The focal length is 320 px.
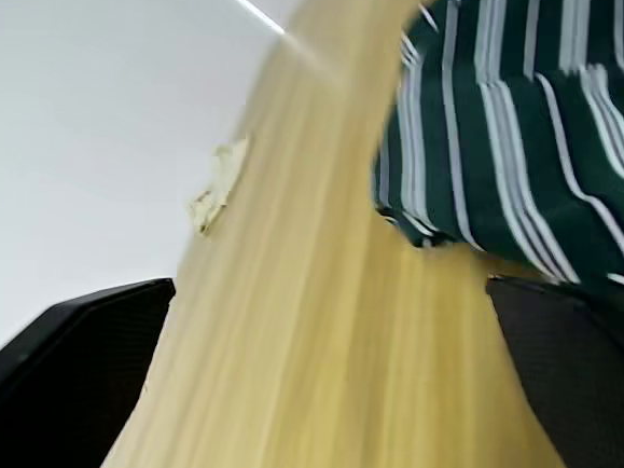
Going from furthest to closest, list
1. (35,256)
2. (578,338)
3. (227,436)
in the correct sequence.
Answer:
(35,256), (227,436), (578,338)

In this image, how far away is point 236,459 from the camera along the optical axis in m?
0.259

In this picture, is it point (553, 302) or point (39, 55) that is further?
point (39, 55)

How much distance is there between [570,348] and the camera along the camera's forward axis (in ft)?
0.208

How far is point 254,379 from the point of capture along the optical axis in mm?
293

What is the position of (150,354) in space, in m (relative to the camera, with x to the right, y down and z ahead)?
(-0.042, 0.031, 0.084)

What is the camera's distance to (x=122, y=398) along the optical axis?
2.85 inches

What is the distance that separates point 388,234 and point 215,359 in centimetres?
26.8

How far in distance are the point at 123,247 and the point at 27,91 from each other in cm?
33.9

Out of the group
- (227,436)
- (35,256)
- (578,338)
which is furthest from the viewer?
(35,256)

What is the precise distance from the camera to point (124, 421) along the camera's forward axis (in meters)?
0.073

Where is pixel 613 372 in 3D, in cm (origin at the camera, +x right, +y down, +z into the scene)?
(5.2, 2.4, 5.3)

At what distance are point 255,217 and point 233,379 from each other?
22.2 centimetres

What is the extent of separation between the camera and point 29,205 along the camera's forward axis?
24.62 inches

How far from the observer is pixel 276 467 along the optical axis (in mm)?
217

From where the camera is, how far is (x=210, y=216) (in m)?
0.679

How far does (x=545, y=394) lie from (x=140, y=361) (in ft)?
0.310

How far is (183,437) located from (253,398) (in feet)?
0.485

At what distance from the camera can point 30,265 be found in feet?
1.994

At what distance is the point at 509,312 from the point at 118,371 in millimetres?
96

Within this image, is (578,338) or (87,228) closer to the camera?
(578,338)

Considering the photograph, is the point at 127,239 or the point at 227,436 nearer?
the point at 227,436

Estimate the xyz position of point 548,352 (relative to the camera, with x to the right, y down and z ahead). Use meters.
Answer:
(0.052, 0.026, 0.070)
